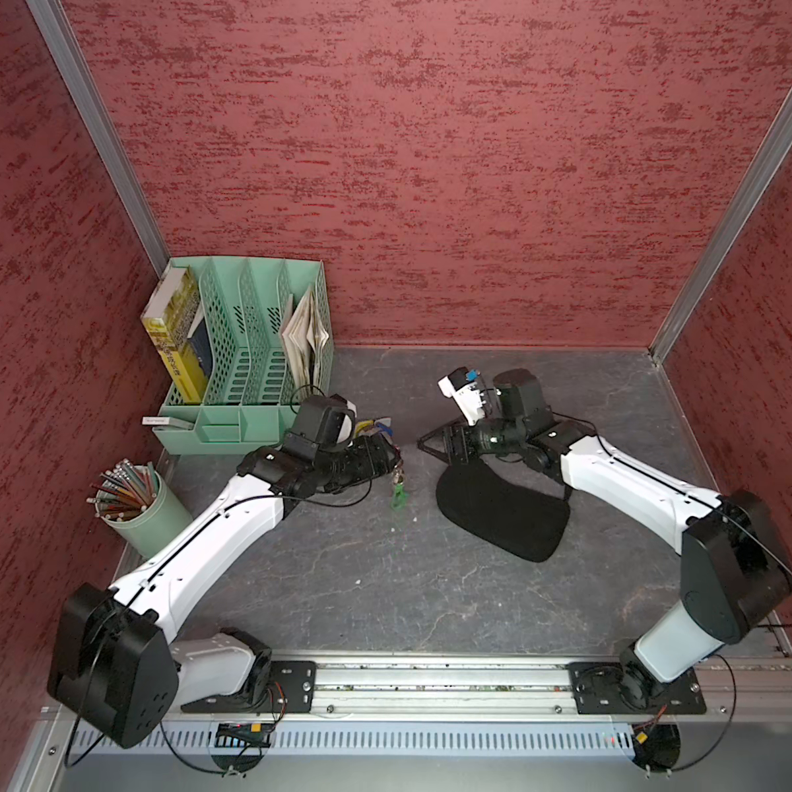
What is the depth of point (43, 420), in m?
0.73
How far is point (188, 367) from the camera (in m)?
1.01
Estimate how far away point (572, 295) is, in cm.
114.9
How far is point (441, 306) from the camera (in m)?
1.17
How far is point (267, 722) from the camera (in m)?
0.73
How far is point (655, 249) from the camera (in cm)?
104.8
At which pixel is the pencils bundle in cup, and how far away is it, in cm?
(122, 490), 82.5 cm
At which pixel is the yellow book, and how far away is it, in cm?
(169, 313), 92.9 cm
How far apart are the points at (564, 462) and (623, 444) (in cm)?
51.9
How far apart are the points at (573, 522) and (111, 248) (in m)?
1.03
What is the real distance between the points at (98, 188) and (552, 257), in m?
0.90
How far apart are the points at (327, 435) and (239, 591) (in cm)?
41.6
